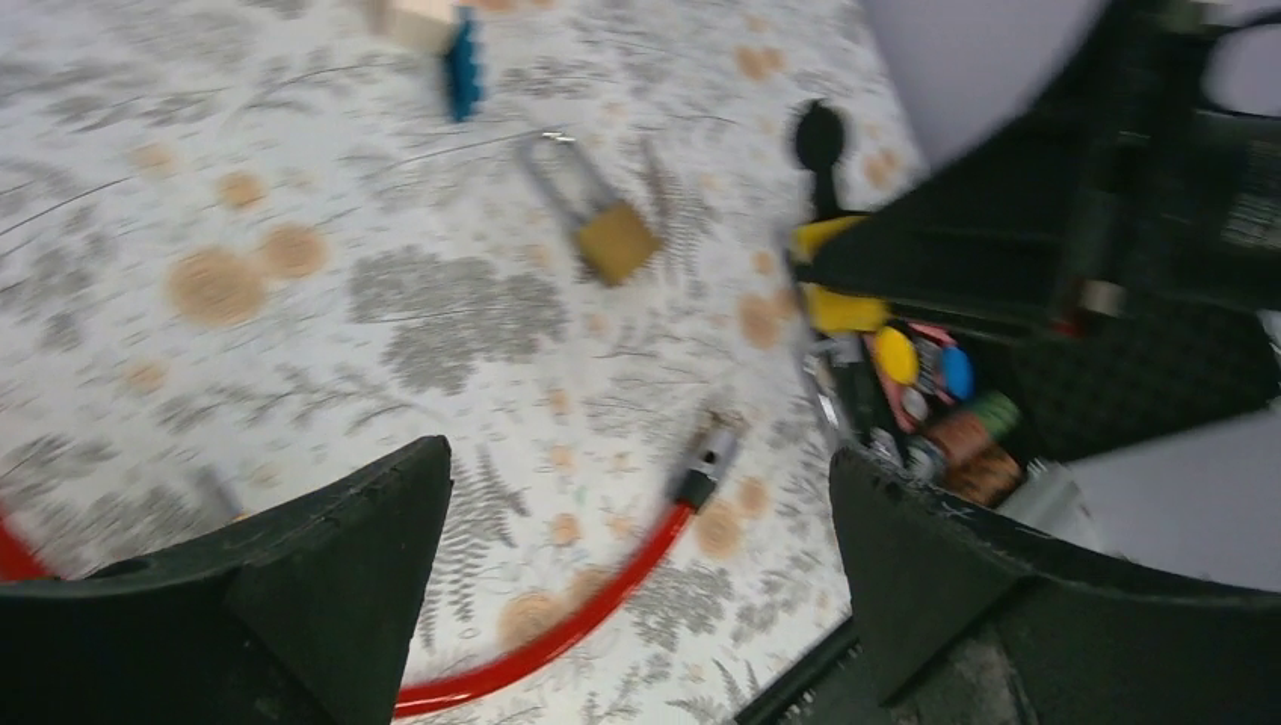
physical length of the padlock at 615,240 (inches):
5
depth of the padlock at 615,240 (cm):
44
